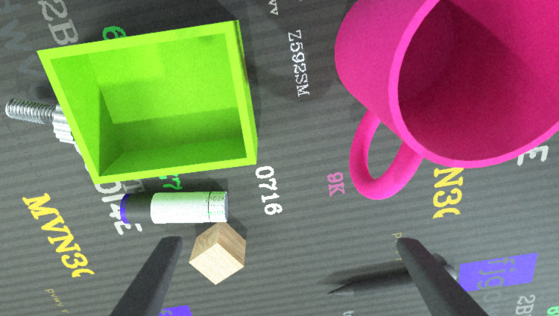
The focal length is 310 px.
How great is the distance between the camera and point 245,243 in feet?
0.778

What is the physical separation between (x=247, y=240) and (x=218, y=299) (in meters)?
0.070

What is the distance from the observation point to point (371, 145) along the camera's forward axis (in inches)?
8.29

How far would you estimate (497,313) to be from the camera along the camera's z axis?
285 mm

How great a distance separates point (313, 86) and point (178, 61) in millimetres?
82

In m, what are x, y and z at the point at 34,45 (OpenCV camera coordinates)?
(-0.143, -0.065, 0.174)

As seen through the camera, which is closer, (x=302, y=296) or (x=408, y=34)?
(x=408, y=34)

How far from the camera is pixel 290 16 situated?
0.574ft

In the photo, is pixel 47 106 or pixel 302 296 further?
pixel 302 296

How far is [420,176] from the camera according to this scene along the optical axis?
0.729ft

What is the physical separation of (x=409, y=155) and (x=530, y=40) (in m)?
0.066

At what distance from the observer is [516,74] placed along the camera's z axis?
0.137 metres

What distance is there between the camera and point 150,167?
0.569 ft

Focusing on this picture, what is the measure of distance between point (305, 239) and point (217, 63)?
146 millimetres

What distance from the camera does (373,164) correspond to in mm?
217

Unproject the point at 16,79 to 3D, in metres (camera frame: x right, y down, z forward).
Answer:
(-0.161, -0.048, 0.181)

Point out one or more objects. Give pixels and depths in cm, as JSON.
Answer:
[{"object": "marker", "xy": [381, 284], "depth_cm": 25.1}, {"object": "mug", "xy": [459, 72], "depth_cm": 17.3}, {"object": "battery", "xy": [174, 207], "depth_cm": 20.2}, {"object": "cube", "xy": [218, 252], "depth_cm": 20.9}, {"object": "tray", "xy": [157, 102], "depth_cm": 18.8}, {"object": "bolt", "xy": [41, 116], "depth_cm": 17.2}]
